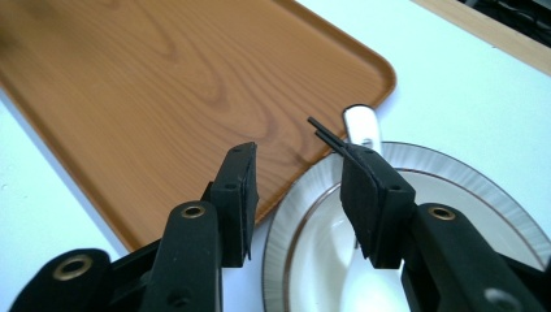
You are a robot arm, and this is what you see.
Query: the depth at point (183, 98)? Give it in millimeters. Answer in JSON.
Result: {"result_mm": 239}
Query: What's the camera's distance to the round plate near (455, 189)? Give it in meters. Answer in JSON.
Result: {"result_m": 0.200}
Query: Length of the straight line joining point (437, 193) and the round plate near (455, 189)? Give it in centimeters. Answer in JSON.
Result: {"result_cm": 1.2}
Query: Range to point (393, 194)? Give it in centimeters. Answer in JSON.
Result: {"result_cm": 7.3}
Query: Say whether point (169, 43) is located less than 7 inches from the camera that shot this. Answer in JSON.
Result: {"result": false}
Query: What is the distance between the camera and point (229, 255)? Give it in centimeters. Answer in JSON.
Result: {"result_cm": 7.8}
